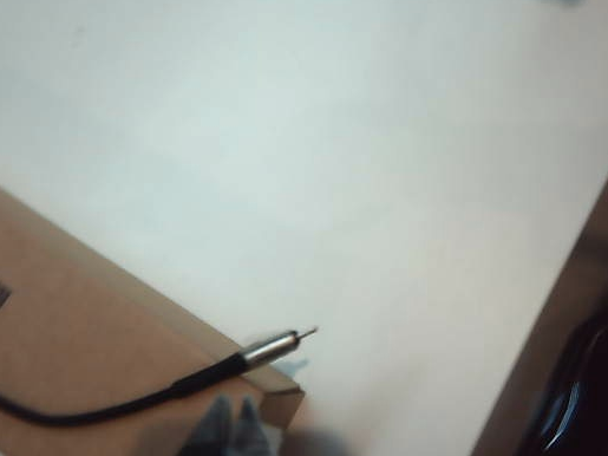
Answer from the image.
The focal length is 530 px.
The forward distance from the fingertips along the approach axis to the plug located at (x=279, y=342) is 6 centimetres.
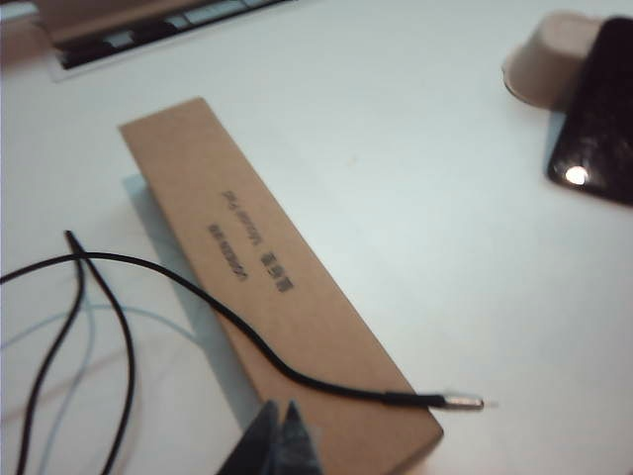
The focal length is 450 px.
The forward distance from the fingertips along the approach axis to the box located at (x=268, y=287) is 14 centimetres.
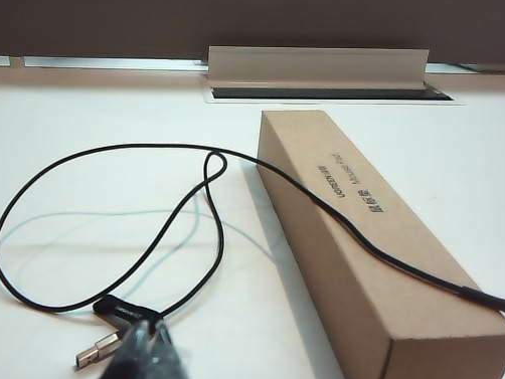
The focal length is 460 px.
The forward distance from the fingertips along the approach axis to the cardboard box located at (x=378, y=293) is 11 centimetres.
